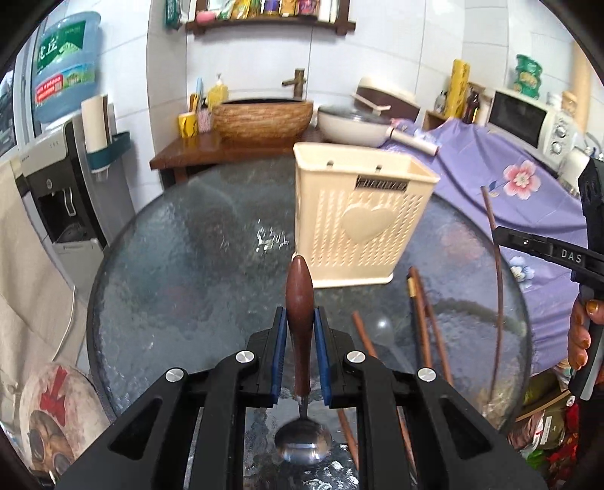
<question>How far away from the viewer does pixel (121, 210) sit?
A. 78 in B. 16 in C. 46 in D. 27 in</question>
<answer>D</answer>
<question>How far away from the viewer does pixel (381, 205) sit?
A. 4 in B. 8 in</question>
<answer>B</answer>
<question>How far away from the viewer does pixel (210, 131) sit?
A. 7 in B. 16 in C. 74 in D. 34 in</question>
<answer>D</answer>
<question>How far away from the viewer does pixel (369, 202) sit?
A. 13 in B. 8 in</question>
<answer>B</answer>
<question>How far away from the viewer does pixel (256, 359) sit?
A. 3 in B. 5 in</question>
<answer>A</answer>
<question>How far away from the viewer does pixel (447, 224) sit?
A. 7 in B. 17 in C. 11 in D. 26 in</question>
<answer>B</answer>
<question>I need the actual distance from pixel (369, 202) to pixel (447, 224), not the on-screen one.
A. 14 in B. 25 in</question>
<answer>A</answer>
